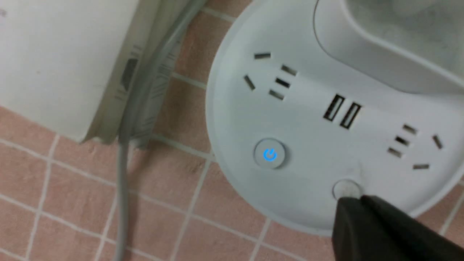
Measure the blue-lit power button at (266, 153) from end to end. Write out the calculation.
True size ~ 1.5 cm
Edge pixels: (254, 153), (285, 153)
Size in the image = 285 - 254 = 31 px
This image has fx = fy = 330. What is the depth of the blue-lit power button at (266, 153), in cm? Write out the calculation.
Distance = focal length * true size / size in the image = 330 * 1.5 / 31 = 16.0 cm
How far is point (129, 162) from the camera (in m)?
0.198
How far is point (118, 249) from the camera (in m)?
0.210
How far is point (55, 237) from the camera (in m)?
0.214
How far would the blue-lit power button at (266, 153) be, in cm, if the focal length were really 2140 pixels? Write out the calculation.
Distance = focal length * true size / size in the image = 2140 * 1.5 / 31 = 103.5 cm
